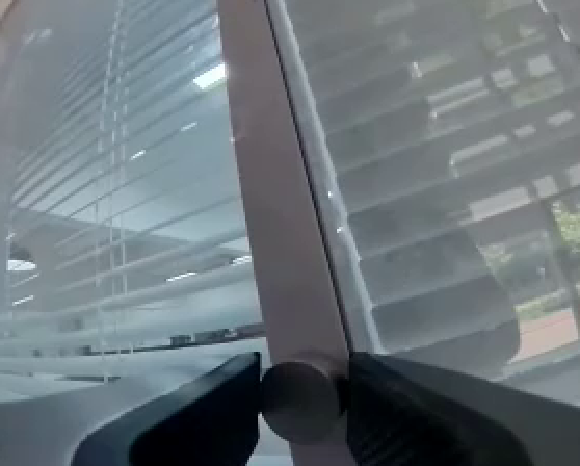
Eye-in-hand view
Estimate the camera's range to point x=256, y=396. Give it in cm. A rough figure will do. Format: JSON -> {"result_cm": 10}
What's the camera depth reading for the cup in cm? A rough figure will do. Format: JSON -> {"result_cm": null}
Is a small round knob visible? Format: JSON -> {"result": true}
